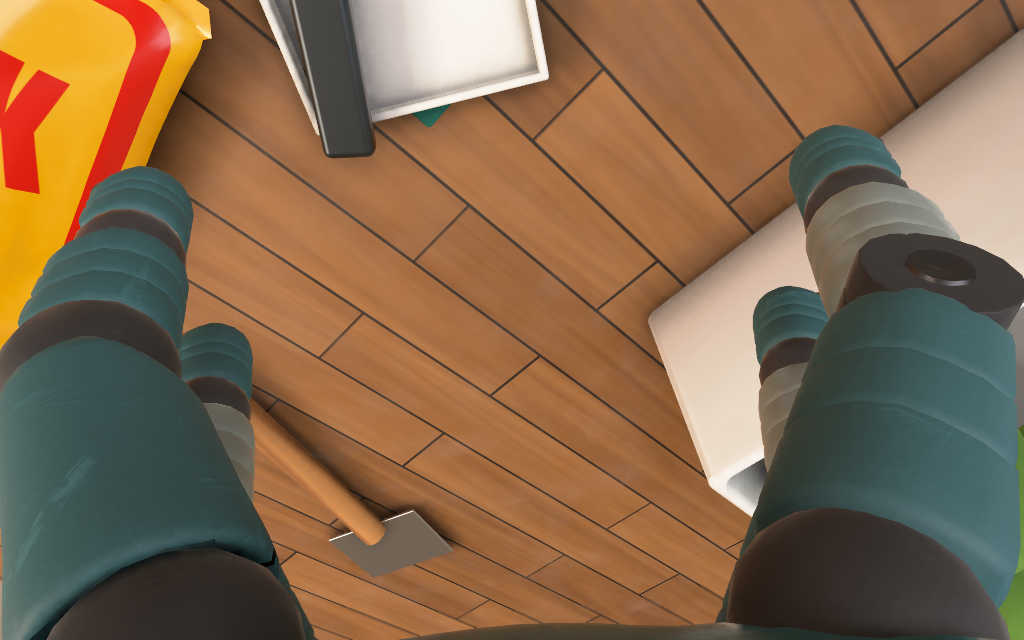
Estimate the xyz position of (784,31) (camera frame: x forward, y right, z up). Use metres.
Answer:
(0.343, 0.157, 0.166)

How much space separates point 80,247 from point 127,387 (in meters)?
0.037

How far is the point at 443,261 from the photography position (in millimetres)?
425

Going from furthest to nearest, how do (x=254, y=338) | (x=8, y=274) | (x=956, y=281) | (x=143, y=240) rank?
(x=254, y=338), (x=8, y=274), (x=143, y=240), (x=956, y=281)

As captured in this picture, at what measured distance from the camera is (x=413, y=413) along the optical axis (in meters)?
0.513

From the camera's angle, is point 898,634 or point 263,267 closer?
point 898,634

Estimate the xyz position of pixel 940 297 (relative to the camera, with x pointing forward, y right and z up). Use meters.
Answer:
(0.066, 0.048, 0.002)

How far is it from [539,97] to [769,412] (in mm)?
293

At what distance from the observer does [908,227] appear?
0.260ft

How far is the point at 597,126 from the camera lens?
1.220 ft

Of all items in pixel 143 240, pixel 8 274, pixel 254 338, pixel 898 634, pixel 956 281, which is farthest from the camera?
pixel 254 338

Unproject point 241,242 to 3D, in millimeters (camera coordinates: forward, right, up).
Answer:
(410, -186, 53)

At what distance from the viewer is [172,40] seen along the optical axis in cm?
30.2

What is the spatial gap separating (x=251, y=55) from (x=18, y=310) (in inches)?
8.61

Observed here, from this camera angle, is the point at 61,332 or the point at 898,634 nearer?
the point at 898,634

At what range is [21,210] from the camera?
331 millimetres

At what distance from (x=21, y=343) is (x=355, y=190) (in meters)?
0.338

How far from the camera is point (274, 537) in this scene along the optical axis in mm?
610

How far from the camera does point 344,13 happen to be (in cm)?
30.0

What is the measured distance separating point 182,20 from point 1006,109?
436mm

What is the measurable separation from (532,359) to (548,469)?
13.8 cm

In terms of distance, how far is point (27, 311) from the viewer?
0.076 m

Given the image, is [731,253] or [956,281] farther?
[731,253]
